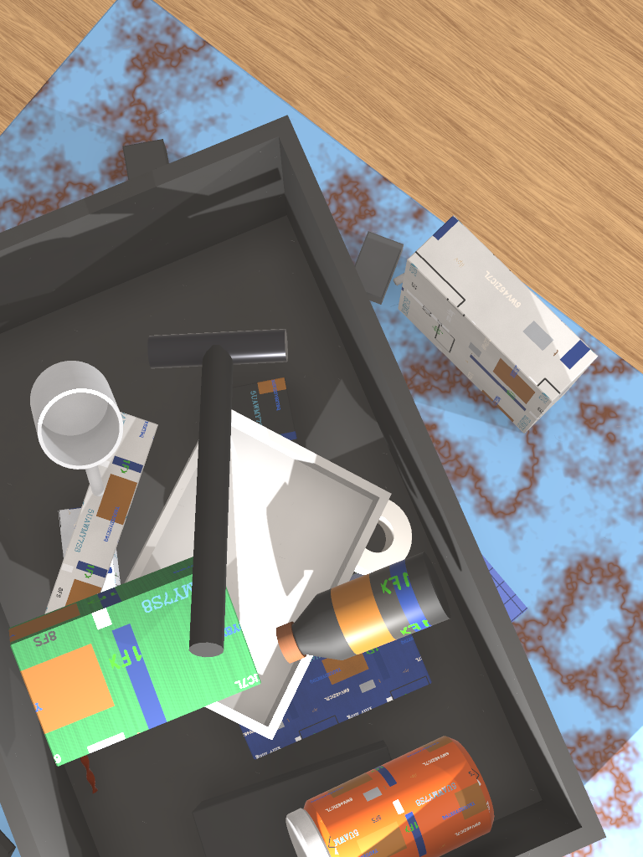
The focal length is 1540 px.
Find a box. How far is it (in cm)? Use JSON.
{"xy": [125, 663], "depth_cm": 113.2}
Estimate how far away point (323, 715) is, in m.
1.293
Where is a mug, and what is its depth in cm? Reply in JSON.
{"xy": [76, 418], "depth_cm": 125.4}
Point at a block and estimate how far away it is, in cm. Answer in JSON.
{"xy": [378, 264], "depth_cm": 139.1}
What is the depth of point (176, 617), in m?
1.138
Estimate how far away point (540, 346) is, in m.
1.222
